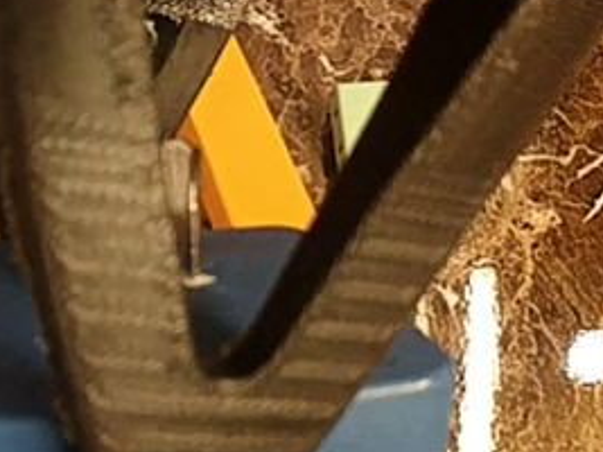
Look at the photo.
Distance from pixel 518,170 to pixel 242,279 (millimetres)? 303 mm
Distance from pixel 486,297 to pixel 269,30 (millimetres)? 167 mm
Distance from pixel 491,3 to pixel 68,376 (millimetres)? 43 mm
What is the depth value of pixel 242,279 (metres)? 0.093 m
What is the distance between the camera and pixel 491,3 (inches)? 2.3 in
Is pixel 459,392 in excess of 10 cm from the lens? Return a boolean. true
